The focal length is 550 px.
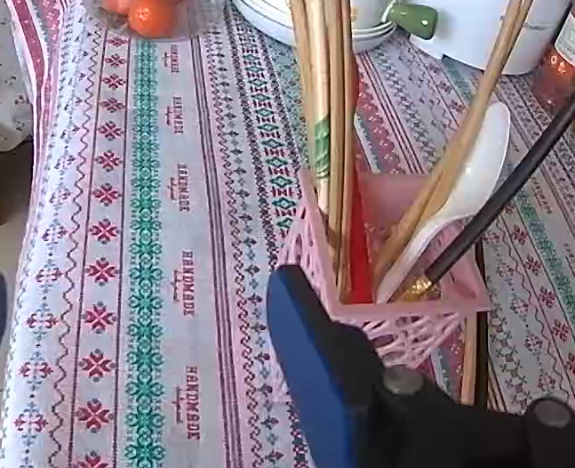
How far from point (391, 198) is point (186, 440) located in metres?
0.150

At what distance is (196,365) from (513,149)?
1.138 ft

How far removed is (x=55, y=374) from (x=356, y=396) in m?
0.211

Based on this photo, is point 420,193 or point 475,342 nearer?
point 420,193

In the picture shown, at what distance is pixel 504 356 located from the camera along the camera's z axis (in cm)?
33.1

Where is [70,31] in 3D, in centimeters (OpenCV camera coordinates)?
(-18.8, -17.8, 43.0)

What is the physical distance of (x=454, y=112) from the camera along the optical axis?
47.7 centimetres

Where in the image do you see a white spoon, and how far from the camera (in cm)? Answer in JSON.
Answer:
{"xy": [468, 175], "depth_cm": 23.6}

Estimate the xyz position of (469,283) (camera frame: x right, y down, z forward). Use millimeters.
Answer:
(80, 23, 230)

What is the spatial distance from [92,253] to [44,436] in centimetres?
11.1

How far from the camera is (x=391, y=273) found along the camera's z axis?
10.27 inches

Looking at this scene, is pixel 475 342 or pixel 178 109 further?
pixel 178 109

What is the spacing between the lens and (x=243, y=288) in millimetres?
315

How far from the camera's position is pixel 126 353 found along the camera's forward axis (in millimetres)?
269

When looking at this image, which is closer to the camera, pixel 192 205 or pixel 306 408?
pixel 306 408

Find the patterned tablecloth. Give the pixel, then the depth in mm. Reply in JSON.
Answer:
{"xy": [158, 291], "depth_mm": 295}

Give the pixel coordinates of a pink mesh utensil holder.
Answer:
(388, 295)

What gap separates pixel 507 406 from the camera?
12.13 inches

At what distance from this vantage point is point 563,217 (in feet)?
1.412

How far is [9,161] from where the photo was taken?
2.190 ft
